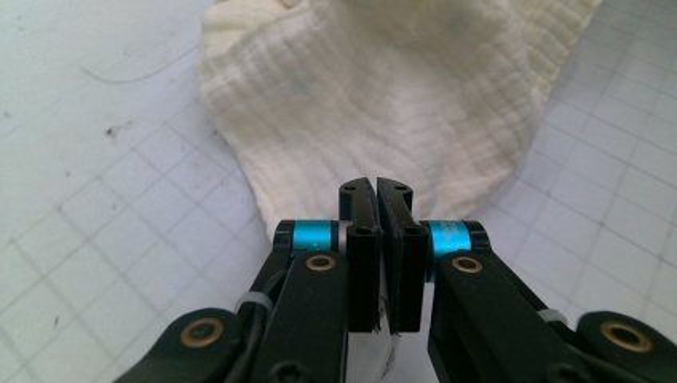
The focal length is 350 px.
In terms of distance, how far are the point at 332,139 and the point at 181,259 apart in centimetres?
8.3

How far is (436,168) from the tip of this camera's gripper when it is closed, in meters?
0.053

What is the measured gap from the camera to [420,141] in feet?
0.521

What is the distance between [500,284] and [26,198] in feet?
0.629

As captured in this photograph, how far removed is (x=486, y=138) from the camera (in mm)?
156

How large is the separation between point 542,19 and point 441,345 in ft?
0.591

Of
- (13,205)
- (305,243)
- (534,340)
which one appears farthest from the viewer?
(13,205)

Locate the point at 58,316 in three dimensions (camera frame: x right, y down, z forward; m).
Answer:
(-0.105, 0.047, 0.129)

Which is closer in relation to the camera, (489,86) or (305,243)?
(305,243)

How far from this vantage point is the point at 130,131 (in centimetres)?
17.1

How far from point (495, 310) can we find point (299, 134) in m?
0.124

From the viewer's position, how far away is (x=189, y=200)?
15.3 cm

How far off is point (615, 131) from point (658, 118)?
0.027m

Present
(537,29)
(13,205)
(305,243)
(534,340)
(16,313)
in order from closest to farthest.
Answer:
(534,340)
(305,243)
(16,313)
(13,205)
(537,29)

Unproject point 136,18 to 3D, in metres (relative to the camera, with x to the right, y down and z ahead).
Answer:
(-0.126, -0.108, 0.215)

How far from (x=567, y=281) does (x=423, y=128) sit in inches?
3.42

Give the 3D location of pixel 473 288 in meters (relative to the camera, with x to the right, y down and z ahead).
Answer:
(0.025, 0.018, 0.064)

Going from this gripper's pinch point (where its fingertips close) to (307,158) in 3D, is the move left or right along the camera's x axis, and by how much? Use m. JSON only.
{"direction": "left", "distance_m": 0.024}

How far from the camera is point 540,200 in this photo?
0.505 feet

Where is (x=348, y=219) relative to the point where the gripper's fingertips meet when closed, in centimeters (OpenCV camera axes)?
(-0.7, 0.1, -1.3)

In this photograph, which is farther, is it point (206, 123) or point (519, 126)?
point (206, 123)

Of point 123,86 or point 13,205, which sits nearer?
point 13,205

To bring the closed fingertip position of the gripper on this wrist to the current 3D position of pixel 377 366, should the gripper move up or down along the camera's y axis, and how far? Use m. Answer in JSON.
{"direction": "down", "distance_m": 0.054}

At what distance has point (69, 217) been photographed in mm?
149

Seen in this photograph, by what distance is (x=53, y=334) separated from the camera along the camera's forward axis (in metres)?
0.126

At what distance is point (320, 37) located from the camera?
6.31 inches

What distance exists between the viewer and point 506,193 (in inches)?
6.07
